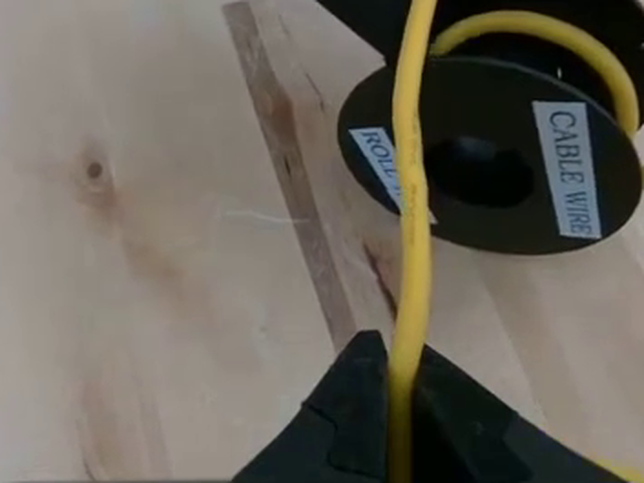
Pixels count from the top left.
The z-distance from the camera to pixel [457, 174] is 14.3 cm.
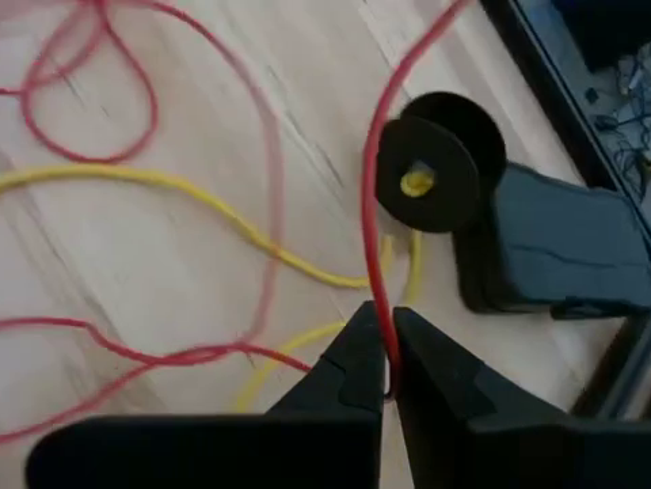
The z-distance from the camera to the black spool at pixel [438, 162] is 21.5 cm.
